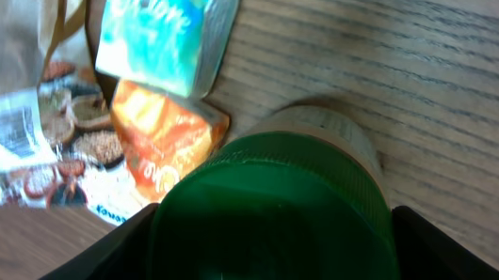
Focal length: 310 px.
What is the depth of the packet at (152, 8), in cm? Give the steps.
Physical size ≈ 5.3 cm
Edges: (108, 0), (232, 23)
Size in the image = √((232 − 108)² + (23 − 0)²) = 126 px
Distance = focal length × physical size / size in the image = 310 × 5.3 / 126 = 13.0 cm
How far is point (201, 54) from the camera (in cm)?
13.3
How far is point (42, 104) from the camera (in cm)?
13.7
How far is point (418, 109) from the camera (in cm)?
13.9
